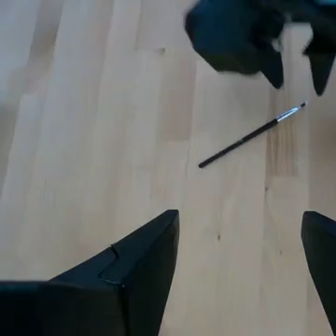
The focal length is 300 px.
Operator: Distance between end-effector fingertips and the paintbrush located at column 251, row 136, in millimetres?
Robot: 253 millimetres
